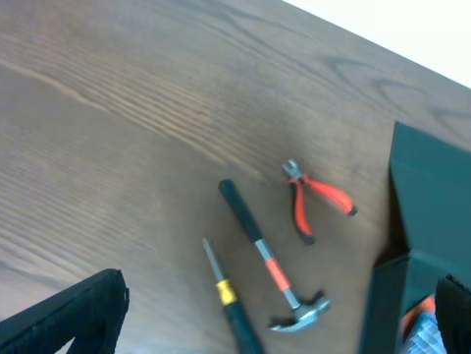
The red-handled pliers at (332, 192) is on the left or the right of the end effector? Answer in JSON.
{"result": "right"}

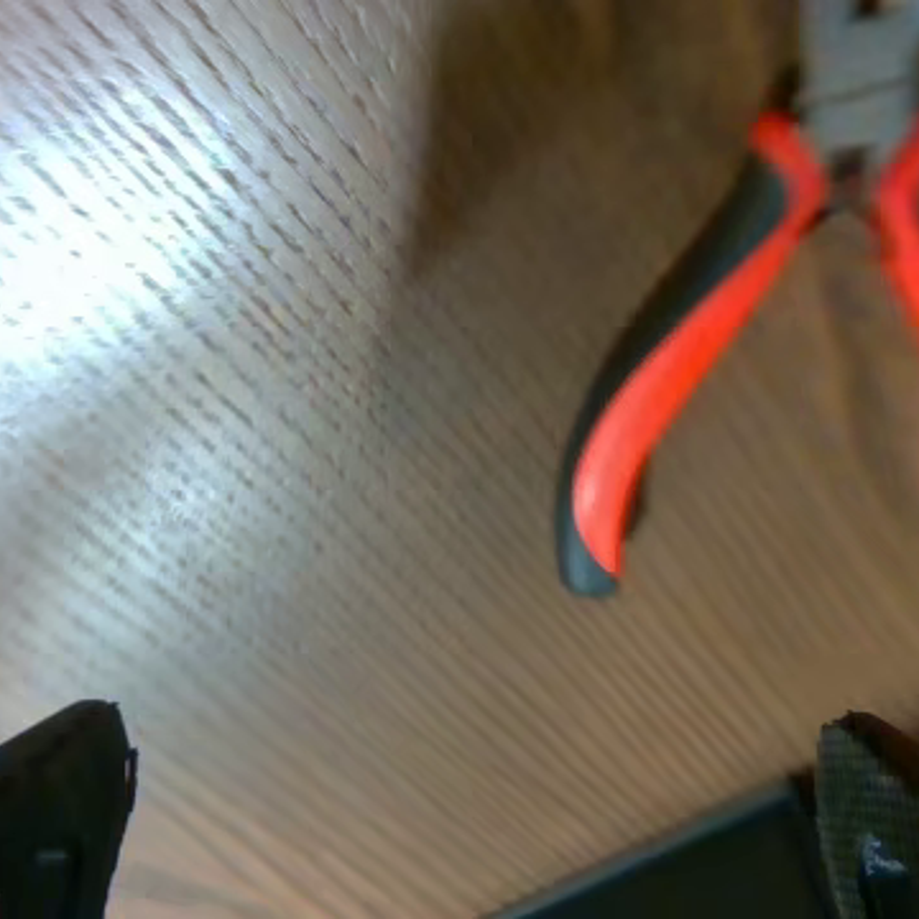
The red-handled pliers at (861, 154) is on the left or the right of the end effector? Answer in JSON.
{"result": "right"}

